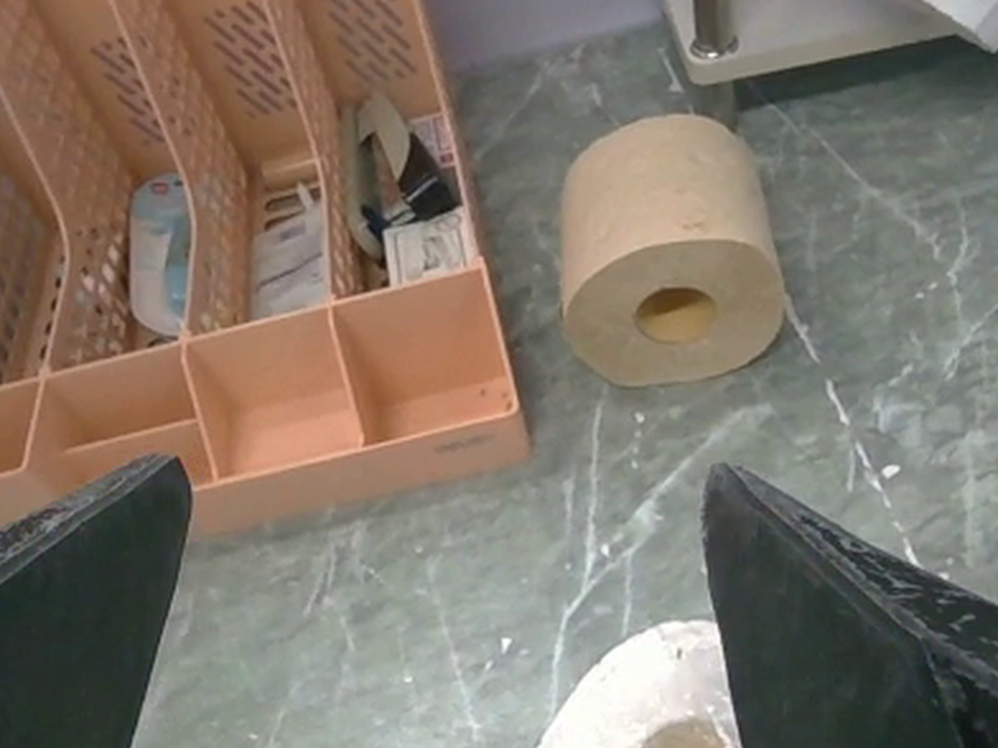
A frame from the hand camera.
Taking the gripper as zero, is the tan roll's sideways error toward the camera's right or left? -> right
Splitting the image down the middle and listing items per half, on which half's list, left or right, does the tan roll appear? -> right
